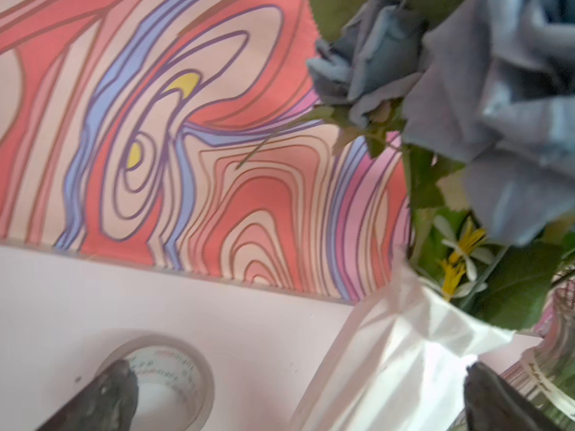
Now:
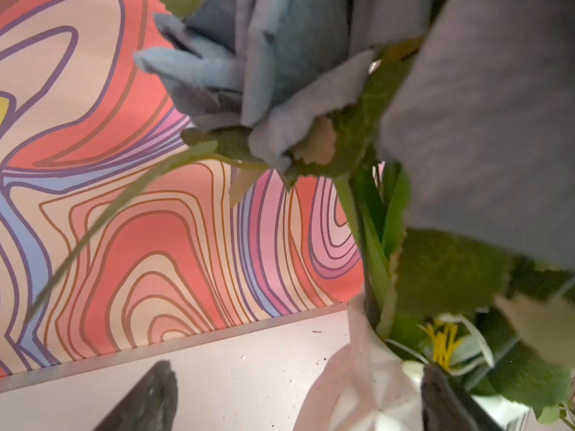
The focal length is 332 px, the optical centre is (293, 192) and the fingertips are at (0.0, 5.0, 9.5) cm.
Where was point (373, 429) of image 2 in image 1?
[392, 324]
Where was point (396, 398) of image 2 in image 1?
[411, 302]
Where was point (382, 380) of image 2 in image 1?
[405, 290]
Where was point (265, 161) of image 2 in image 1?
[355, 123]
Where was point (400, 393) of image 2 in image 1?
[414, 299]
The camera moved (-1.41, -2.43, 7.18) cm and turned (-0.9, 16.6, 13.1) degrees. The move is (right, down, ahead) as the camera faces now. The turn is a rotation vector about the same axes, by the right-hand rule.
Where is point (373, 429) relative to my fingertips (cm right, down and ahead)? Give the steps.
Match in image 1: (392, 324)
Lens distortion: small
Corrected for the turn = (392, 324) rotated by (0.9, -16.6, -13.1) degrees = (318, 298)
Disparity in y = 298 − 429 = -131 px
Pixels from centre = 298 − 192 = 106 px
Depth = (focal length × move down − pixels from centre × move ahead) / disparity = (332 × (-2.43) − 106 × 7.18) / (-131) = (-806.76 − 761.08) / (-131) = -1567.84 / (-131) = 12.0 cm
Right of the camera ≈ 2.9 cm
Down from the camera ≈ 8.0 cm
Offset = (right, down, depth) − fingertips = (2.9, 8.0, 12.0) − (0.0, 5.0, 9.5) = (2.9, 3.0, 2.5) cm
Between the fingers? no
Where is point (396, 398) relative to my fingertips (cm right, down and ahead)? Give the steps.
Match in image 1: (411, 302)
Lens distortion: small
Corrected for the turn = (411, 302) rotated by (0.9, -16.6, -13.1) degrees = (330, 272)
Disparity in y = 272 − 398 = -126 px
Pixels from centre = 272 − 192 = 80 px
Depth = (focal length × move down − pixels from centre × move ahead) / disparity = (332 × (-2.43) − 80 × 7.18) / (-126) = (-806.76 − 574.4) / (-126) = -1381.16 / (-126) = 11.0 cm
Right of the camera ≈ 3.4 cm
Down from the camera ≈ 6.4 cm
Offset = (right, down, depth) − fingertips = (3.4, 6.4, 11.0) − (0.0, 5.0, 9.5) = (3.4, 1.4, 1.5) cm
Between the fingers? no
